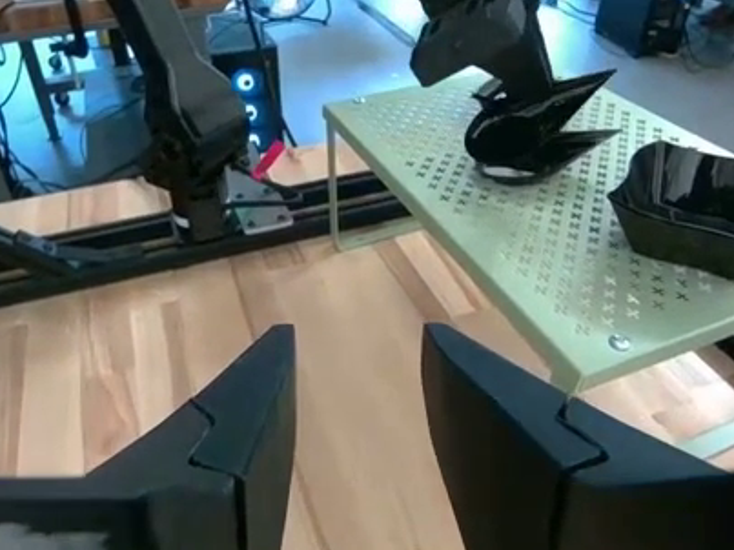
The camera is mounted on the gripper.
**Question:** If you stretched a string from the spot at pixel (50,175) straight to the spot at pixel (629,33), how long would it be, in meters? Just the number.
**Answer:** 3.05

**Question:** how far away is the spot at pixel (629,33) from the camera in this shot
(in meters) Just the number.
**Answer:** 3.33

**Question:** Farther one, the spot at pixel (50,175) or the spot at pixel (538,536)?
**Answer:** spot at pixel (50,175)

